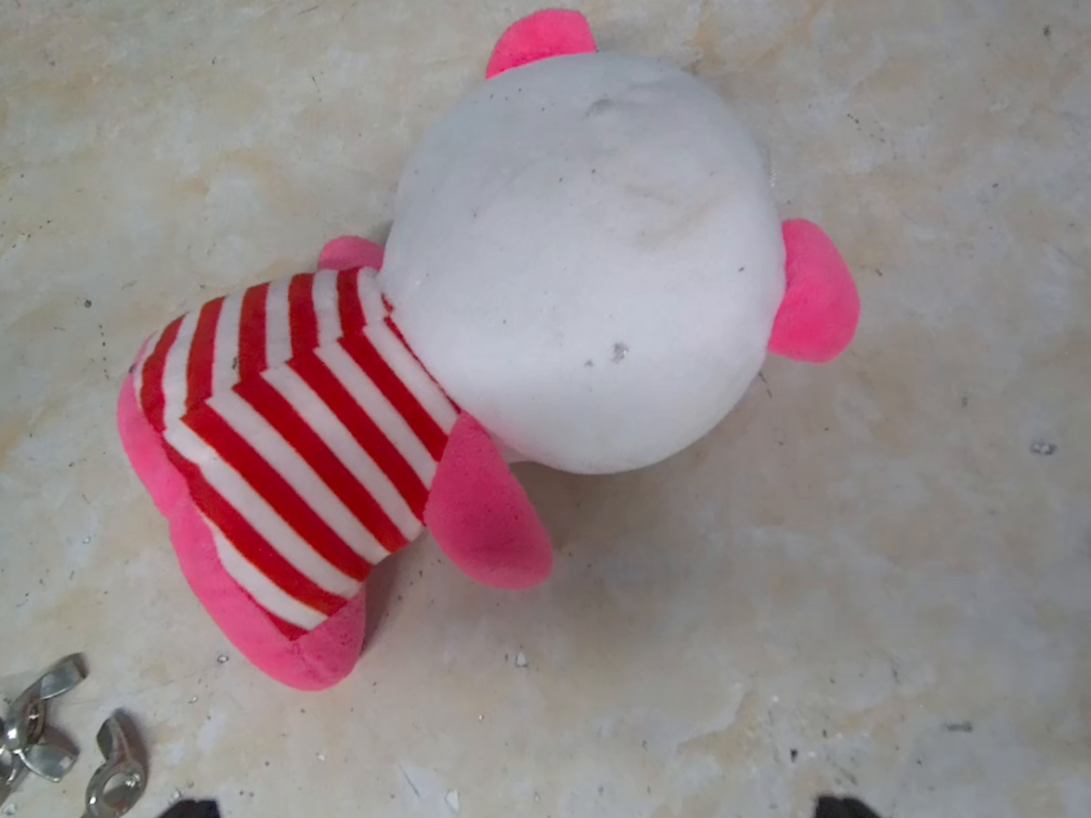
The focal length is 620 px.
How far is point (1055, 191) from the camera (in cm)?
21.6
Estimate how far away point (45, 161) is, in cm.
27.4
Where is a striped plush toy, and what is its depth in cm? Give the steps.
Pixel: (584, 292)
Edges: (181, 567), (749, 134)
Size in pixels = sqrt((749 - 181)^2 + (567 - 134)^2) = 714 px
Real size ≈ 17.0 cm
Distance from the camera = focal length * real size / size in pixels = 620 * 17.0 / 714 = 14.8 cm
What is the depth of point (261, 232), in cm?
25.1
